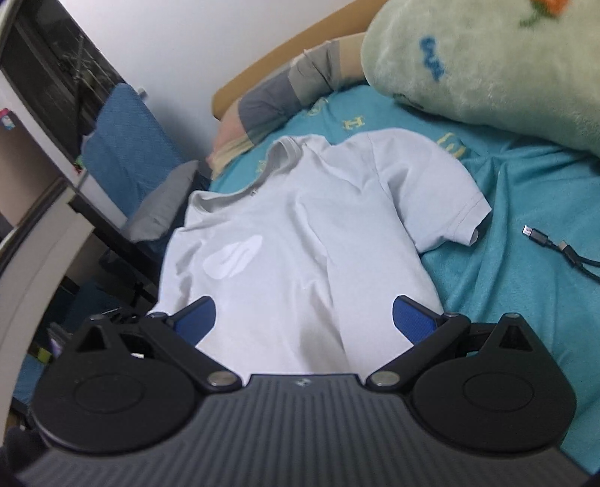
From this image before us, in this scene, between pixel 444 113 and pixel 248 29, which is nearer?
pixel 444 113

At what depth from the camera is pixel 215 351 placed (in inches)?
10.56

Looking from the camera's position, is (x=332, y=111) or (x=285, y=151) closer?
(x=285, y=151)

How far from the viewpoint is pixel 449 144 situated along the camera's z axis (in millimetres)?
287

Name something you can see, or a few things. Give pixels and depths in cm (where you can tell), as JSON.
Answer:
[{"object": "charging cable", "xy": [555, 247]}, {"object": "striped pillow", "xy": [300, 78], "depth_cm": 61.7}, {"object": "teal bedsheet", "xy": [506, 262], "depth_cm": 17.1}, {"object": "green plush blanket", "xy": [487, 63], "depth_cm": 17.0}, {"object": "pale white T-shirt", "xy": [300, 239], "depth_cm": 29.1}]

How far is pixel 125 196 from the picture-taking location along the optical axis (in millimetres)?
1299

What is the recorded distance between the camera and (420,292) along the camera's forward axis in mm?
169

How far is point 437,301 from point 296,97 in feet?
2.017

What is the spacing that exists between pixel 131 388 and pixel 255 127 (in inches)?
27.42

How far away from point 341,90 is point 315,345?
613 millimetres

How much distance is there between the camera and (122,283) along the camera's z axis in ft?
4.227

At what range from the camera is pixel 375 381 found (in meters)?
0.057

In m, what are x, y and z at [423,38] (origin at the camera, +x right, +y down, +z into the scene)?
(0.128, -0.211, 0.226)

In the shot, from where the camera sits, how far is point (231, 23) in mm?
833

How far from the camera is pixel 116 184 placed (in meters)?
1.258

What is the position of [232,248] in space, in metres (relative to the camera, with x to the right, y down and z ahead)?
(-0.103, 0.021, 0.390)

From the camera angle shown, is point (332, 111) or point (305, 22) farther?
point (305, 22)
